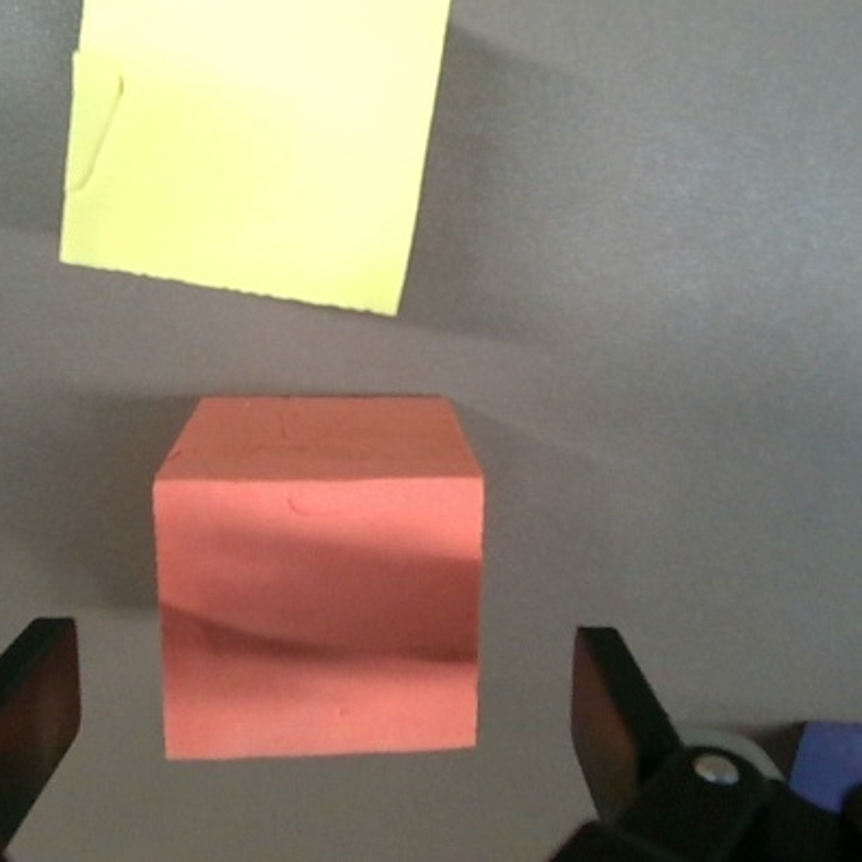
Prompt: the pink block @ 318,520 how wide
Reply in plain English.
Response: It measures about 6.1 cm.

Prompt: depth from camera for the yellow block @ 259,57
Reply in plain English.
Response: Around 13.8 cm.

